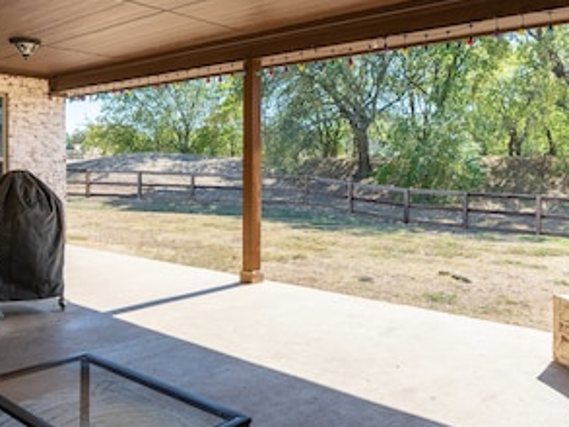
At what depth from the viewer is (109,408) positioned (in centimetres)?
323

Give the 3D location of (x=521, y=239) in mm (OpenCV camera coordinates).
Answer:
(3927, 410, 9766)

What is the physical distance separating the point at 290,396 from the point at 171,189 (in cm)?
1366

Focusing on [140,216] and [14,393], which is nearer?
[14,393]

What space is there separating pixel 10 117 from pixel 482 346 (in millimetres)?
7602

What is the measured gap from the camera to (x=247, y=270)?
635cm

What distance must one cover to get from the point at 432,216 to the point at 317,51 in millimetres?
7524

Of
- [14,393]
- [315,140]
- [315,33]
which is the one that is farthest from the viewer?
[315,140]

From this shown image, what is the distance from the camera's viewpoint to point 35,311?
5.15 m

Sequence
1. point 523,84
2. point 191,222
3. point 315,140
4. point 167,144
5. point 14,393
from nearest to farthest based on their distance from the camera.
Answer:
1. point 14,393
2. point 191,222
3. point 523,84
4. point 315,140
5. point 167,144

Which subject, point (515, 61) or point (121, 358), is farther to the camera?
point (515, 61)

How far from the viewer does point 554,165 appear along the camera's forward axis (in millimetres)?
14668

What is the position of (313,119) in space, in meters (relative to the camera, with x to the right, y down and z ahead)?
(0.90, -3.00, 18.06)

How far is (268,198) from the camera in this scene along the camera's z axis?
15.5 metres

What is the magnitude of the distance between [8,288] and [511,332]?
13.8 ft

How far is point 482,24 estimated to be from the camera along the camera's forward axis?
455cm

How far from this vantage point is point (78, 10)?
5.15 m

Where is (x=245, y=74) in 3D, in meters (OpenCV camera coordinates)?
(-0.43, -1.53, 6.22)

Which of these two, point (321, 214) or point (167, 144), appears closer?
point (321, 214)

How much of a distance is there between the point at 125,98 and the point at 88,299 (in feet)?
69.9

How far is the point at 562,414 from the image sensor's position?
3.18 metres

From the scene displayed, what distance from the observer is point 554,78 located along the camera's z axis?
48.7ft

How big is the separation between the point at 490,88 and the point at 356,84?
3.72 meters
